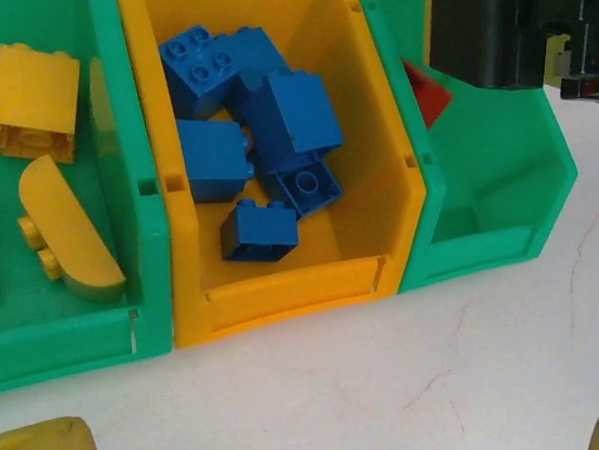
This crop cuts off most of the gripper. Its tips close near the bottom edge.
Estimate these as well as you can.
Would the hand remain short of the orange bin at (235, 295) following a 60 millimetres forward move along its axis?
=> Yes
do i go right to grab the blue lego at (258, 233)?
=> No
fingertips to the blue lego at (258, 233), forward component along the tool axis only, in millimetres? A rough figure will do. Say it as you would aloud.
=> One hundred fifty-two millimetres
Identify whether the orange bin is left or right of the gripper in the image.
=> Left
